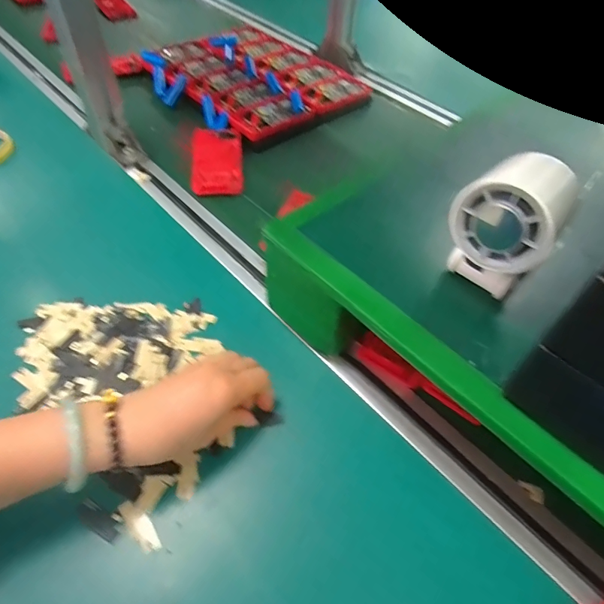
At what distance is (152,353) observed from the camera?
1.287 ft

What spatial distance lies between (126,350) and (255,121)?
1.249ft

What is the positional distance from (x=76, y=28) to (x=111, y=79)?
6.7 cm

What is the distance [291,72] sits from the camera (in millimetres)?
710

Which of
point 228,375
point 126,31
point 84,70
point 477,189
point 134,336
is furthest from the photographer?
point 126,31

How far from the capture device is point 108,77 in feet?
1.67

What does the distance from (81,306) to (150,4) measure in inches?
31.51

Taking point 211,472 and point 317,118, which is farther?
point 317,118

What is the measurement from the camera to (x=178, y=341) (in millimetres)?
406

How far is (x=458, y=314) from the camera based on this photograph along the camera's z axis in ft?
1.08

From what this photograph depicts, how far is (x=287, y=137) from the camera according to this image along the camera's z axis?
2.039 ft

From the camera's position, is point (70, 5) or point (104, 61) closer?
point (70, 5)

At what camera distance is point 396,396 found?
0.39 meters

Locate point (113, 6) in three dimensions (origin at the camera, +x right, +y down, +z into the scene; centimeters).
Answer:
(-37.7, -59.2, 86.3)

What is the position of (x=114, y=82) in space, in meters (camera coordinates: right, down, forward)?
(-0.226, -0.265, 0.521)

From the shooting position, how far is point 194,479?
33.5cm

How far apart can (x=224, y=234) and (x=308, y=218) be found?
16.3 centimetres

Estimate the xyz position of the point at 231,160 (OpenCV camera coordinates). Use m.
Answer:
(-0.091, -0.184, 0.561)

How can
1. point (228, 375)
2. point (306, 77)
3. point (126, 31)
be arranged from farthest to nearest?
point (126, 31), point (306, 77), point (228, 375)

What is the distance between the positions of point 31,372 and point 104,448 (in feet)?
0.53

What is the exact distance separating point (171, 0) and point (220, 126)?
54.3 centimetres

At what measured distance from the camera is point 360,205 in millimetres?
379

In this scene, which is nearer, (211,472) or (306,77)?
(211,472)
